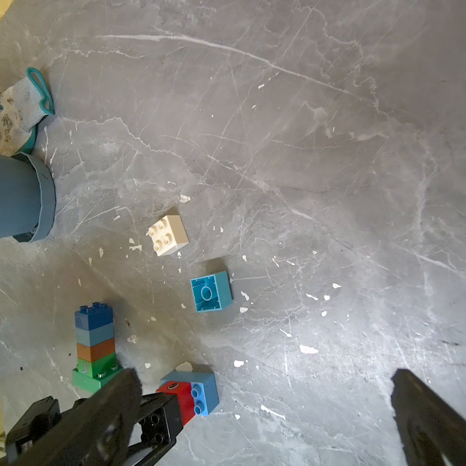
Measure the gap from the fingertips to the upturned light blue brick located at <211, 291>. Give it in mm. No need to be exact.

167

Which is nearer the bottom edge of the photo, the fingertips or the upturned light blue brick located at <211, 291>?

The fingertips

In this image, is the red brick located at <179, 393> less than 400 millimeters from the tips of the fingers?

Yes

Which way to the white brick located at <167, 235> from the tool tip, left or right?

left

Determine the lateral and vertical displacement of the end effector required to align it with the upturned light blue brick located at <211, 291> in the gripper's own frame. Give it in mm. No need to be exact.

48 left and 73 down

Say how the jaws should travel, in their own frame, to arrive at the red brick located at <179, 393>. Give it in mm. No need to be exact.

79 left, 156 down and 100 forward

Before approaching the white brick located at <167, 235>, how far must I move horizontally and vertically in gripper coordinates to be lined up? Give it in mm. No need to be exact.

99 left and 37 down

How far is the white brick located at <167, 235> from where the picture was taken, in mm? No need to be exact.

277

